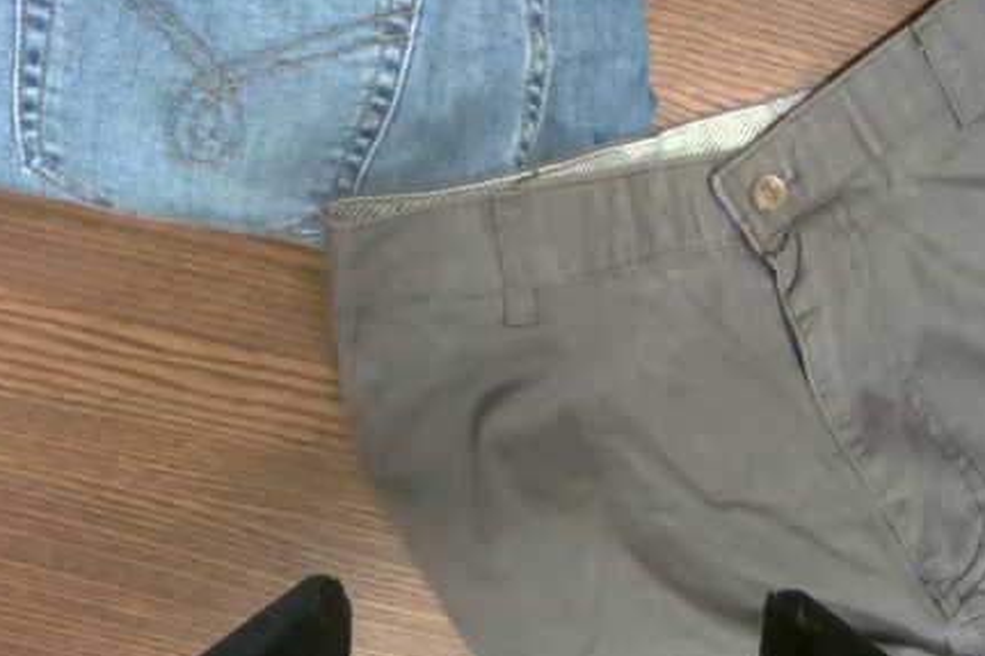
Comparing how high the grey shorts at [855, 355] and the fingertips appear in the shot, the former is higher.
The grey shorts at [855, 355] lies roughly 27.0cm from the fingertips.
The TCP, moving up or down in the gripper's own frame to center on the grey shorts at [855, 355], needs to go 7.3cm down.
